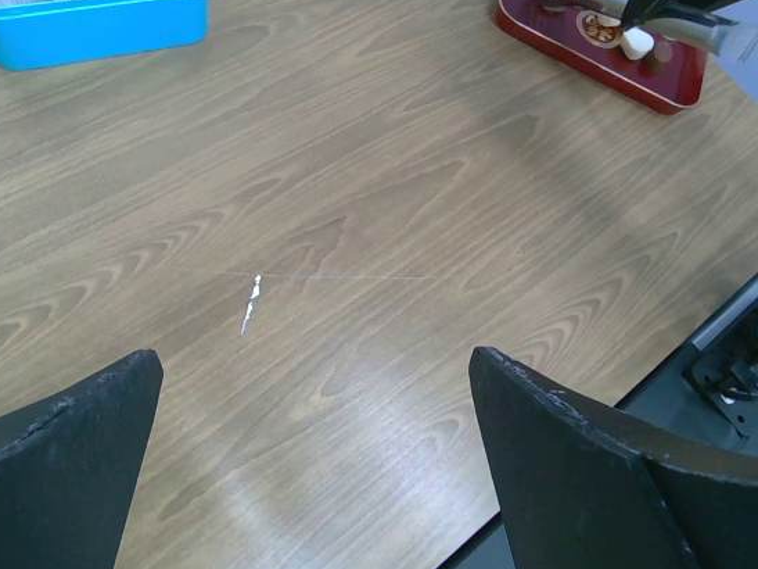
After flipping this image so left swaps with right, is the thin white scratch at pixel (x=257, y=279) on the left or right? right
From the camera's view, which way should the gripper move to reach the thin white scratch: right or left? left
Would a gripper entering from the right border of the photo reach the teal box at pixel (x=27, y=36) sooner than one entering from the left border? no
